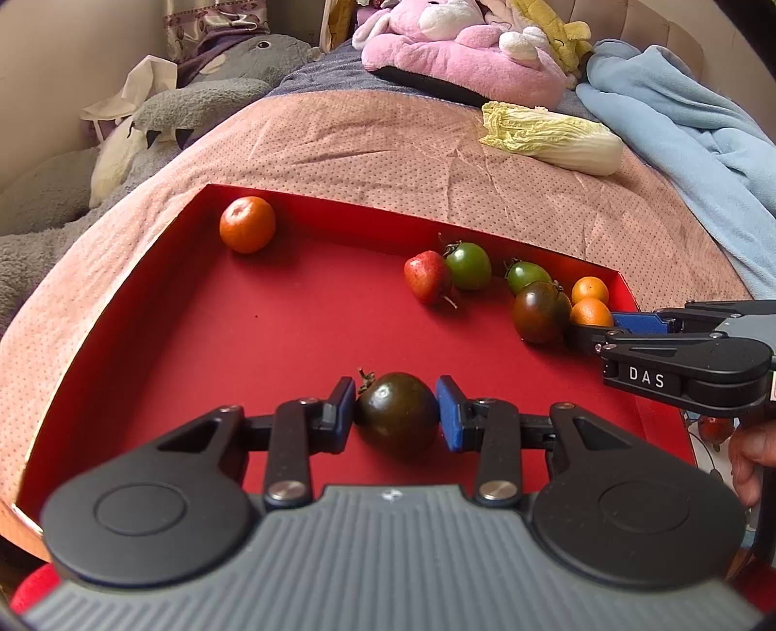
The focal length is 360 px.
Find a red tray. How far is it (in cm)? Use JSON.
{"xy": [146, 311], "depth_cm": 17.4}
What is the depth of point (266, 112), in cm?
39.6
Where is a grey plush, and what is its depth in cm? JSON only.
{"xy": [209, 97], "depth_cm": 61.7}
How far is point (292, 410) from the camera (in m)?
0.096
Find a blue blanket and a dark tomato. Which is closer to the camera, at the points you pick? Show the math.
Blue blanket: at (679, 122), depth ≈ 56.3 cm
Dark tomato: at (396, 413), depth ≈ 13.1 cm
Depths: 13.1 < 56.3
Closer to the camera: dark tomato
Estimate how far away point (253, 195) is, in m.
0.229
